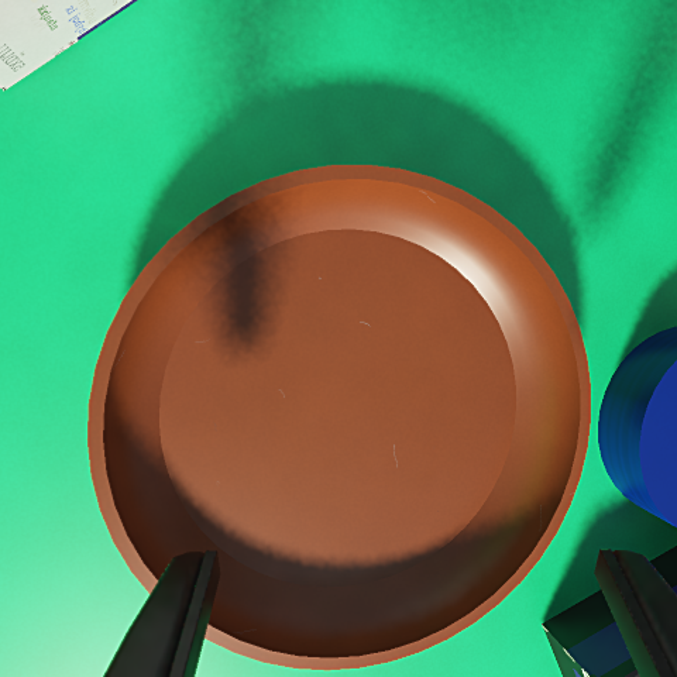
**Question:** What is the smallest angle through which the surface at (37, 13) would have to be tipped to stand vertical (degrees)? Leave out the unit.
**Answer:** 0

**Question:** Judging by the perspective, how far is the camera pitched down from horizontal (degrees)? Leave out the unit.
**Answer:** 77

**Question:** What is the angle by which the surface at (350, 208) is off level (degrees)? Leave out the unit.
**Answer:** 42

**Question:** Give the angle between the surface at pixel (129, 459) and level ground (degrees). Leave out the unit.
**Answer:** 51

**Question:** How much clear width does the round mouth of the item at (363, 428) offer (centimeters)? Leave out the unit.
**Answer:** 11.8

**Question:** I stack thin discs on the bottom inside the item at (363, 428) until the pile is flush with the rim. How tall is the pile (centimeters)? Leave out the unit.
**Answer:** 1.5

